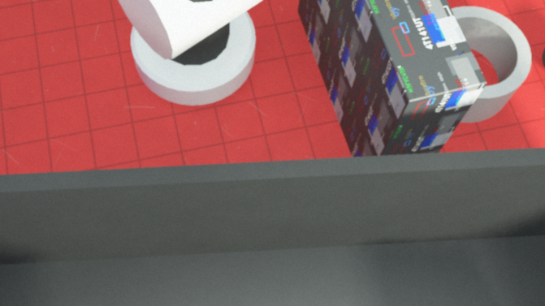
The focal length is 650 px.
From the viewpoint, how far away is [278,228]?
0.518 meters

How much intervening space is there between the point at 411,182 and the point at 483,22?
0.263 metres

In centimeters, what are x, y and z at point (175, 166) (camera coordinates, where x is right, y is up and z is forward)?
(-6.3, -0.9, 42.0)

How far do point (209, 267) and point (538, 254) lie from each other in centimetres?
29.0

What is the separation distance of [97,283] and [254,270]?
13.6 cm

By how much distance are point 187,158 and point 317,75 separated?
15.6 centimetres

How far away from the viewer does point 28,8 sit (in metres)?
0.669

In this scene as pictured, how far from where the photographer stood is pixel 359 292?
0.562m

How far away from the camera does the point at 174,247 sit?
1.790 feet

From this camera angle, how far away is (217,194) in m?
0.439

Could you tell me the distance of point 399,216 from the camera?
1.680 feet

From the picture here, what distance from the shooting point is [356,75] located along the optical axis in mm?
547

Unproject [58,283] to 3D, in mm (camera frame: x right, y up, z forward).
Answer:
(-184, -112, 550)

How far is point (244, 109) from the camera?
0.633 metres
